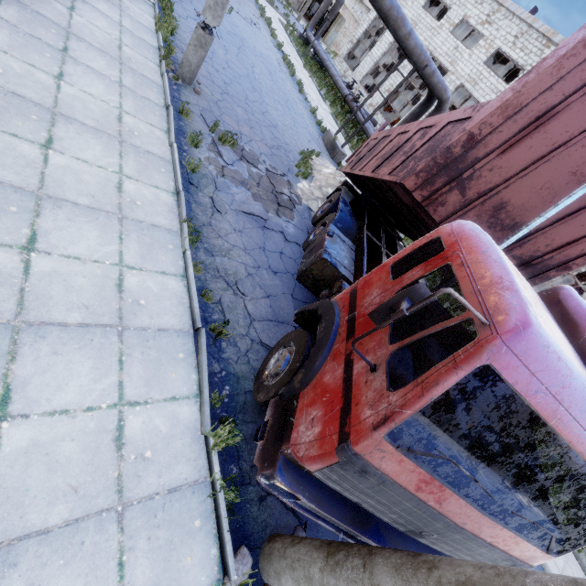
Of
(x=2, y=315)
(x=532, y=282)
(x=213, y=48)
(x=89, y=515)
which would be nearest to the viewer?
(x=89, y=515)

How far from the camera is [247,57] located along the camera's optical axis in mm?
14172

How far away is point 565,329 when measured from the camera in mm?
2645

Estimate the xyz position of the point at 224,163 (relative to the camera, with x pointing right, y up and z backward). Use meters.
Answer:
(-1.80, 3.42, -7.73)

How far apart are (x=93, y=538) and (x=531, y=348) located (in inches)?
159

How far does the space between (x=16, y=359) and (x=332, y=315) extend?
3.47 m

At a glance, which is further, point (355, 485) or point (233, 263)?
point (233, 263)

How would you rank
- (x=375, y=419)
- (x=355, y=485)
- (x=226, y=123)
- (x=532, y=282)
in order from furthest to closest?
(x=226, y=123) > (x=532, y=282) > (x=355, y=485) > (x=375, y=419)

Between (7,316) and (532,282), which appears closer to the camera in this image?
(7,316)

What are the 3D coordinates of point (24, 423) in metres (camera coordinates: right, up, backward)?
(-2.59, -1.26, -2.83)

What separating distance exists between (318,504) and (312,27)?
3613 centimetres

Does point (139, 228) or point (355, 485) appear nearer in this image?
point (355, 485)

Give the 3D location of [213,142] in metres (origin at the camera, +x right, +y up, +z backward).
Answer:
(-2.12, 4.04, -7.86)

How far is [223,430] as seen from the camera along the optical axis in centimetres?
395

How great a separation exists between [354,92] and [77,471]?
33565 mm

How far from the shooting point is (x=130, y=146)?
5.74 metres

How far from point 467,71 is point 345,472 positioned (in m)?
27.4

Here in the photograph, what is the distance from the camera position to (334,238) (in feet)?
20.0

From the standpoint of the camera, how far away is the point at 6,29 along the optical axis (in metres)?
5.20

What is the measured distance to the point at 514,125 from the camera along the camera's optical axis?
3.86 m

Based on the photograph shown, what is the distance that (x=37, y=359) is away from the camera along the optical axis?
3.14m

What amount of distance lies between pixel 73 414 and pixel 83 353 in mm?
677

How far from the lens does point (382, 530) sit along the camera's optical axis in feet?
10.6
